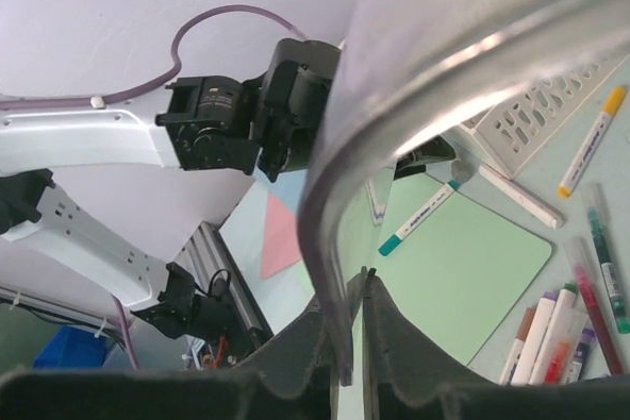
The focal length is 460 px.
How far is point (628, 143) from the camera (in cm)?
42.2
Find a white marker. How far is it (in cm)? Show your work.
Location: (616, 97)
Edge pixels: (561, 196), (622, 88)
Size in the image = √((622 - 561)² + (196 - 88)²) = 124 px
Real size ≈ 12.5 cm
Distance from the camera = focal length · real size / size in the image = 460 · 12.5 / 124 = 46.4 cm
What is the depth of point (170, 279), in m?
0.642
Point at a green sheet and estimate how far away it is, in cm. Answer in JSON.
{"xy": [460, 270], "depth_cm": 48.2}
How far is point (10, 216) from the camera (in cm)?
44.2
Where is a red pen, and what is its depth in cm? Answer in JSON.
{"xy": [576, 254], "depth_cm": 40.8}
